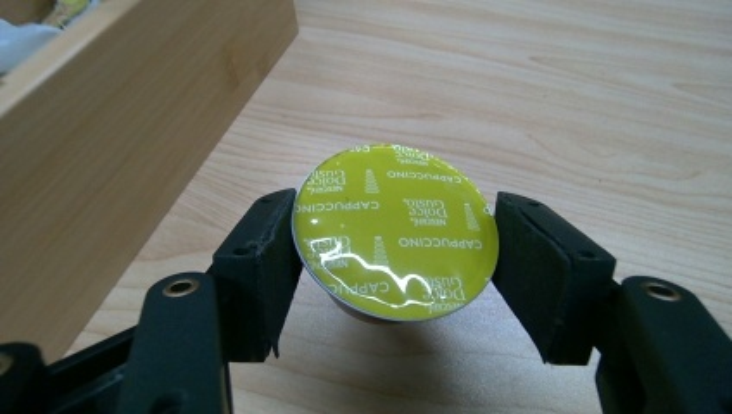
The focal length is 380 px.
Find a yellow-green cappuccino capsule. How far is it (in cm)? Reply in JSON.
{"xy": [394, 233], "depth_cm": 8.1}
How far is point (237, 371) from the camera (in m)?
0.133
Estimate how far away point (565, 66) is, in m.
0.213
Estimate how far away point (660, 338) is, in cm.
5.4
